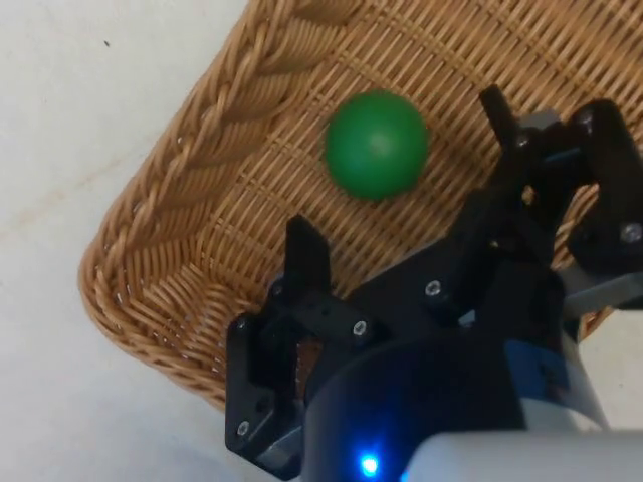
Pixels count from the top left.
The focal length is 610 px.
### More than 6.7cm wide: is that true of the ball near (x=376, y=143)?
no

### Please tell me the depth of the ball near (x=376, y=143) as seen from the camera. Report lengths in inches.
9.9in

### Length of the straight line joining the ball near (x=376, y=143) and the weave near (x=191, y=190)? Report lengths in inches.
3.3in

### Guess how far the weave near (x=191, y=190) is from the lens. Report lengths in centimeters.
27.2cm

